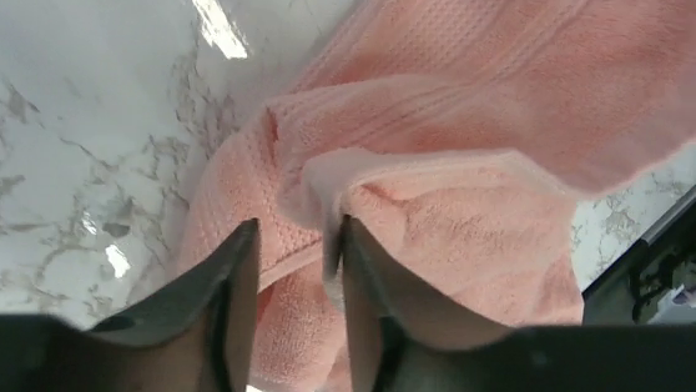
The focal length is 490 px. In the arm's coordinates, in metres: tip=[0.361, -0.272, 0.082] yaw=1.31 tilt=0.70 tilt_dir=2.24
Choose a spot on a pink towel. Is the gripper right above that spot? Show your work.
Pink towel: at (514, 74)
Spot straight below the gripper: (249, 182)
Error right in the picture ≈ 0.121 m
Error up in the picture ≈ 0.034 m
Picture right, in the arm's axes = (cos(yaw), sin(yaw)) = (cos(1.31), sin(1.31)) = (0.258, 0.966)
Picture up, in the arm's axes = (-sin(yaw), cos(yaw)) = (-0.966, 0.258)
Move = error right * picture right + error up * picture up = 0.121 * (0.258, 0.966) + 0.034 * (-0.966, 0.258) = (-0.002, 0.126) m
Target = tip + move = (0.361, -0.272) + (-0.002, 0.126) = (0.359, -0.146) m
Length of the move = sqrt((-0.002)^2 + 0.126^2) = 0.126 m
Lined up (within 0.02 m)? 0.126 >= 0.02, so no
